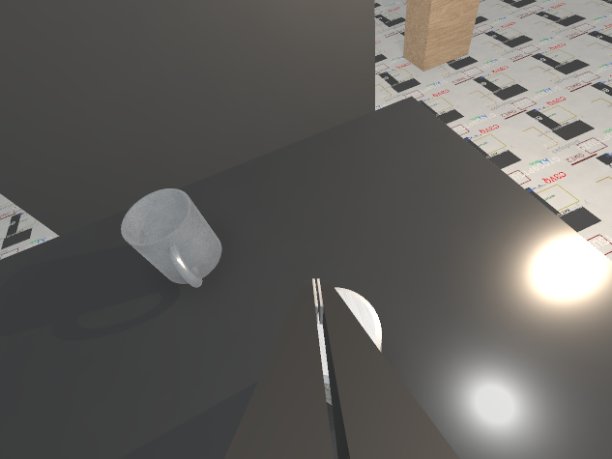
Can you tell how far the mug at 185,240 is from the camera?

I'd estimate 35.3 centimeters.

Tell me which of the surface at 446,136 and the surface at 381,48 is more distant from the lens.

The surface at 381,48 is further away.

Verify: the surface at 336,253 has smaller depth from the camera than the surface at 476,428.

no

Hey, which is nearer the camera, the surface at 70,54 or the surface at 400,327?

The nearer one is the surface at 400,327.

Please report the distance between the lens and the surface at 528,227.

It's 36.7 centimeters away.

